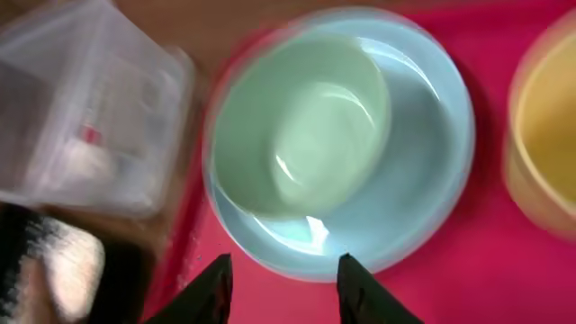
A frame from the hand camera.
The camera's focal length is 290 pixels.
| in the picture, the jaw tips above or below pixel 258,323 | Above. |
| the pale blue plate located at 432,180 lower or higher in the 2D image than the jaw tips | Higher. |
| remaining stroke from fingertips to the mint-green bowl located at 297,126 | 0.144 meters. |
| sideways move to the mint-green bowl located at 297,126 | Right 0.008 meters. |
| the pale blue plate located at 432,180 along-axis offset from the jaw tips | 0.070 meters. |
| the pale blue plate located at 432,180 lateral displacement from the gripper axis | Right 0.081 meters. |
